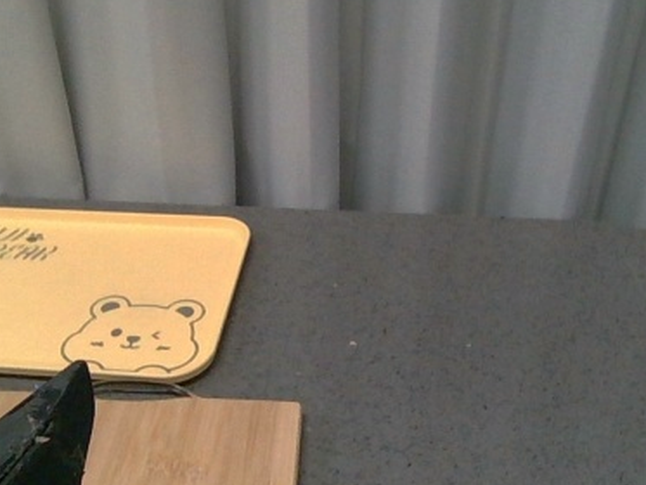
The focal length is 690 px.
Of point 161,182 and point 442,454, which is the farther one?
point 161,182

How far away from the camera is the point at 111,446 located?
1.411 feet

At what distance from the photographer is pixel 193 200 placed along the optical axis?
28.73 inches

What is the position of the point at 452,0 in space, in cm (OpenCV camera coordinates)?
(11.7, -21.8, 61.9)

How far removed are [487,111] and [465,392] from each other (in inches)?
12.92

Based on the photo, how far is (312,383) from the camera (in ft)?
1.640

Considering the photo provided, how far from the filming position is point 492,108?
27.79 inches

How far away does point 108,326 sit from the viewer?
0.549 m

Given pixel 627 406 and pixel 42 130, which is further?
pixel 42 130

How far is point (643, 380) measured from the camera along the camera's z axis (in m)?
0.510

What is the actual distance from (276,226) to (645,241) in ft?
1.184

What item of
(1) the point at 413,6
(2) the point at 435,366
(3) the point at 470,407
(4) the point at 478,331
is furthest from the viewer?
(1) the point at 413,6

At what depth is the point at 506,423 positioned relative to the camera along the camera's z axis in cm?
47.1

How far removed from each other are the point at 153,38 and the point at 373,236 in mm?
279

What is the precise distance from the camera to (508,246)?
66.7cm

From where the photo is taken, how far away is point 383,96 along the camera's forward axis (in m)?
0.691

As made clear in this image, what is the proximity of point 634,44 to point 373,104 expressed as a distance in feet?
0.842

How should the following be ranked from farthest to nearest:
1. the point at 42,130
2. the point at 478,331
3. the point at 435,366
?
the point at 42,130 → the point at 478,331 → the point at 435,366

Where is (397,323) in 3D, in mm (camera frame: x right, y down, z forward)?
(60, 65, 562)

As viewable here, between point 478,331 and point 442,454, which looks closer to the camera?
point 442,454

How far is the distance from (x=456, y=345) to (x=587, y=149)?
0.281 m

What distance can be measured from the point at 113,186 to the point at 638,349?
1.736ft

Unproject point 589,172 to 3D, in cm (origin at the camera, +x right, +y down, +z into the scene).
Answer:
(27.4, -7.2, 71.3)
